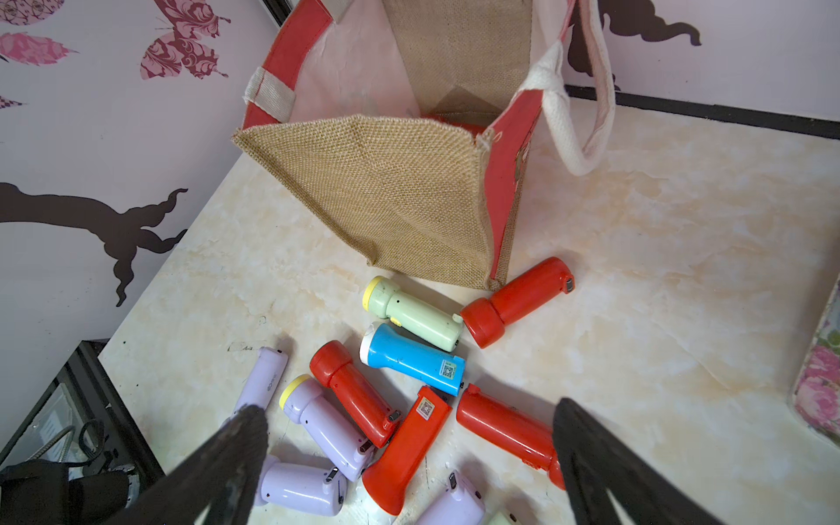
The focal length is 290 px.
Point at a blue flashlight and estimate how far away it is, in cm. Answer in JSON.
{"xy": [389, 351], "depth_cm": 33.0}
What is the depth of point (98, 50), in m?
0.450
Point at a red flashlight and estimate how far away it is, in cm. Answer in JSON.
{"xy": [334, 369], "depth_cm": 34.4}
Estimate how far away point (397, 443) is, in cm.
30.0
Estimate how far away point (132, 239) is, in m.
0.571
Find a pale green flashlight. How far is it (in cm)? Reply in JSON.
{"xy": [386, 301], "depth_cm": 35.0}
